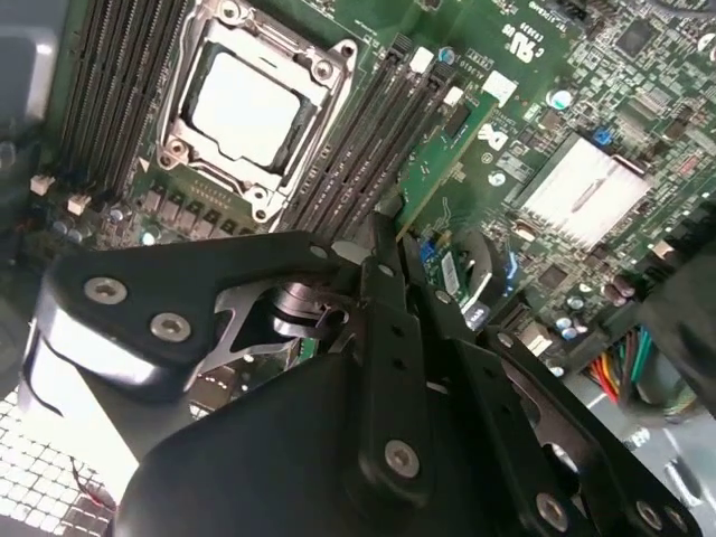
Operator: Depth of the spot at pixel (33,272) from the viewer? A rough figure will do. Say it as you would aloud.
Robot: twenty-seven centimetres
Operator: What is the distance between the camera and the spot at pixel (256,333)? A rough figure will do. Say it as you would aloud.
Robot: eleven centimetres
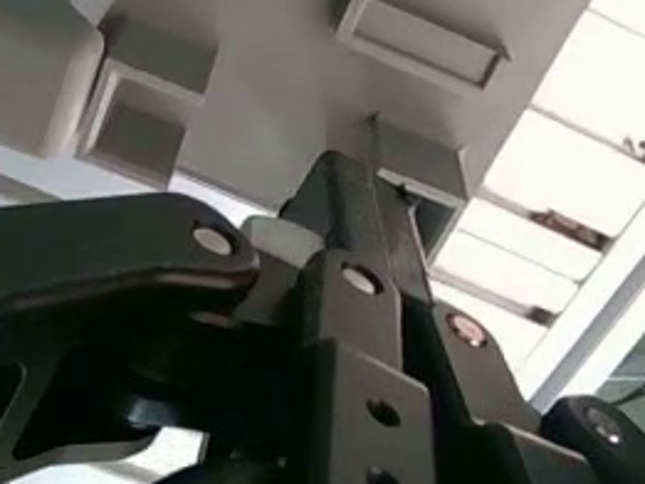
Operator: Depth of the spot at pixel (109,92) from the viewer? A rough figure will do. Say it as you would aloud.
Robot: thirty-one centimetres
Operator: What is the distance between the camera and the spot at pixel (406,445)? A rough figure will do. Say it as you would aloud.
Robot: nine centimetres
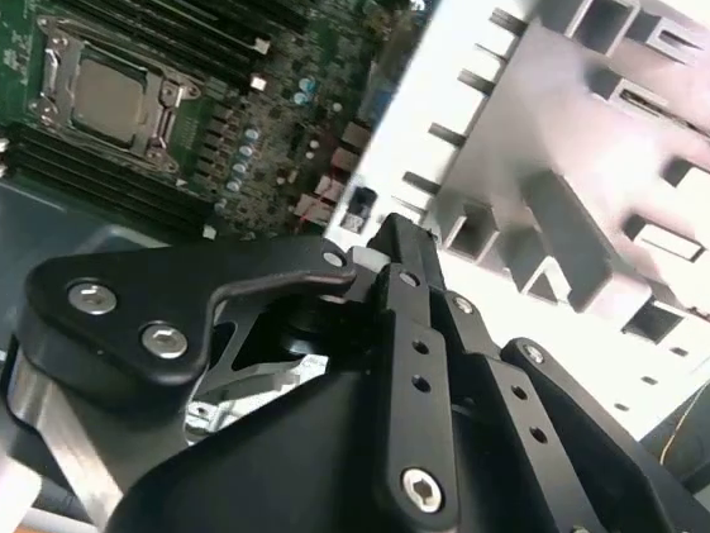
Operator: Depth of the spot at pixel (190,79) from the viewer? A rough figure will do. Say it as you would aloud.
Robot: thirty-two centimetres
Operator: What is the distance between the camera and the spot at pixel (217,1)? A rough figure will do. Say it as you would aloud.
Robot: thirty centimetres
